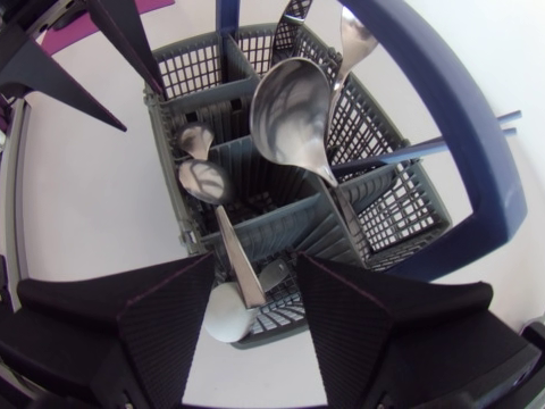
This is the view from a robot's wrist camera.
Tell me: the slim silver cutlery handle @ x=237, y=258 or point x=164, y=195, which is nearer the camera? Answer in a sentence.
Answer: Of the slim silver cutlery handle @ x=237, y=258 and point x=164, y=195, the camera is closer to the slim silver cutlery handle @ x=237, y=258.
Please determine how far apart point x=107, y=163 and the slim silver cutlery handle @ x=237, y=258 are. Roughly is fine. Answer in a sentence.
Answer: A straight line from point x=107, y=163 to the slim silver cutlery handle @ x=237, y=258 would be 23cm long.
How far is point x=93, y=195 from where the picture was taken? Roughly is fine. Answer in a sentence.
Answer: Point x=93, y=195 appears at a camera distance of 24cm.
